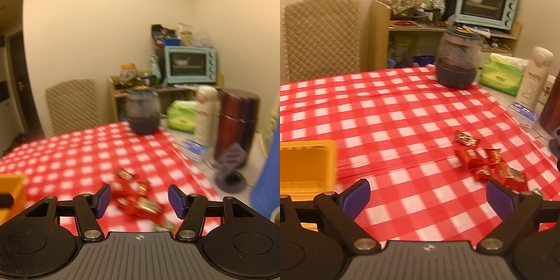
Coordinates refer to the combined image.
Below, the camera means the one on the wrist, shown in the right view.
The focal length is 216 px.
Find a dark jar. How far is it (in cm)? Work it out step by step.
Location: (457, 62)
Edges: (436, 55), (478, 61)
Apparent size = √((478 − 436)² + (61 − 55)²) = 42 px
Real size ≈ 11.8 cm
Depth = focal length × real size ÷ apparent size = 216 × 11.8 ÷ 42 = 60.7 cm
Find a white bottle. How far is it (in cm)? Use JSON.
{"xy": [534, 77], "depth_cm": 52.6}
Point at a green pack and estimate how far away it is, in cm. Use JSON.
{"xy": [502, 74], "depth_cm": 64.5}
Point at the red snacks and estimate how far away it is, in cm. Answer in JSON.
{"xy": [495, 156], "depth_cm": 39.7}
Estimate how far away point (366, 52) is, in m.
1.325
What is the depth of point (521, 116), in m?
0.513
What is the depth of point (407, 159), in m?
0.382
